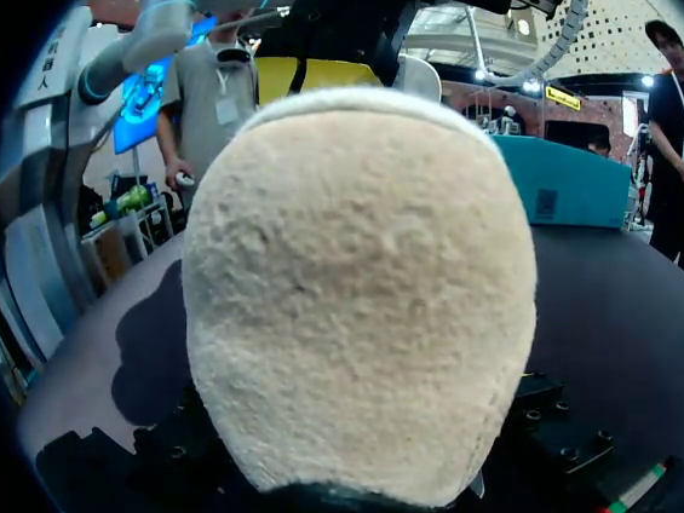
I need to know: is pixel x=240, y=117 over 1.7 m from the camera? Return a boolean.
False

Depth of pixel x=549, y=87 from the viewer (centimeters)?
318.3 cm.

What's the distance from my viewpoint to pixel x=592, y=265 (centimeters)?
19.4 cm.

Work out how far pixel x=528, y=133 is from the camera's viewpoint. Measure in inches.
168.7 in.

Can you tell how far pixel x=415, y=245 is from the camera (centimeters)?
4.2 cm.

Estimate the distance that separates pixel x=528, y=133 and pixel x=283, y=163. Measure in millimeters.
6707 mm.

